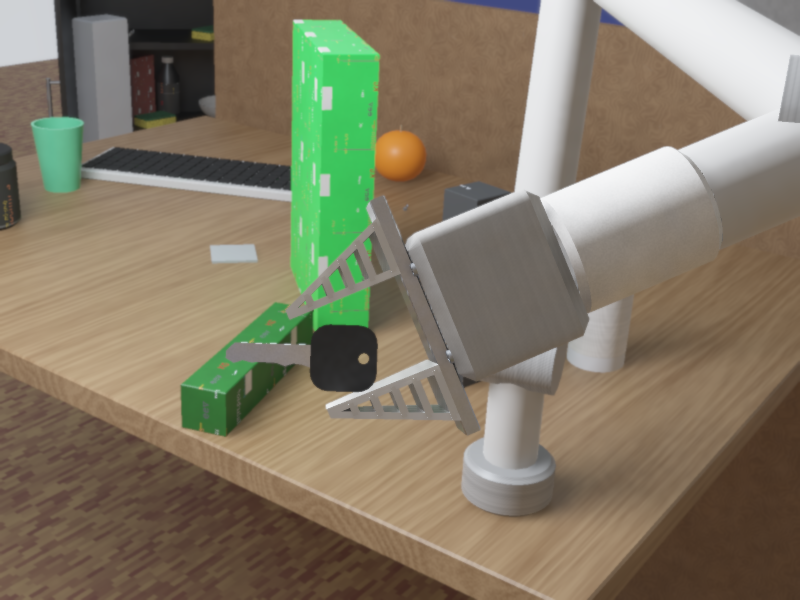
Q1. Camera distance of the keyboard at 191,173? Answer in feet. A rough figure will do. Just the number.
A1. 5

Q2. depth of the box at 332,159
Answer in feet. A rough figure will do. Just the number.
A2. 3

Q3. Figure out whether the point at 758,364 or the cup at 59,152 is nearer the camera.
A3. point at 758,364

Q4. What's the extra depth of the point at 277,333 beyond the point at 573,2? Answer in feet. A rough figure will do. Just the number.
A4. 1

Q5. Camera distance of the point at 239,492? Answer in feet. A rough figure will do. Just the number.
A5. 7

Q6. Which of these two is further from the camera: the point at 234,146, the key at 322,356?
A6. point at 234,146

Q7. What's the distance to the point at 641,295 from the camera position? Answer in feet. A rough figure will do. Just the number.
A7. 4

